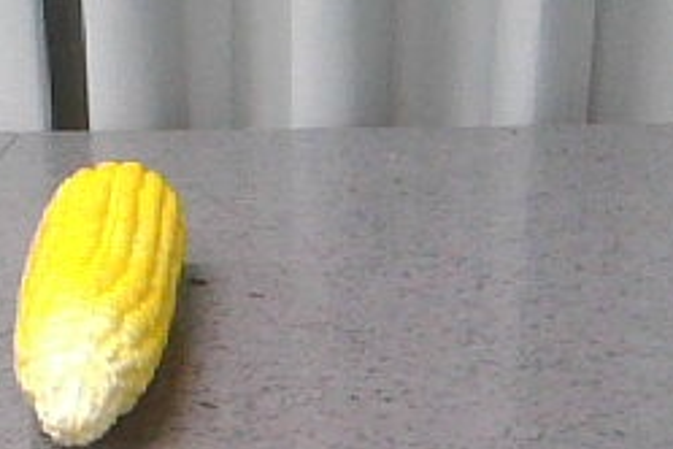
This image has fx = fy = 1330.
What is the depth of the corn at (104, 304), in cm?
39.1
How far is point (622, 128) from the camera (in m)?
0.717
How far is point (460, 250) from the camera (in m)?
0.533
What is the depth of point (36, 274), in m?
0.400
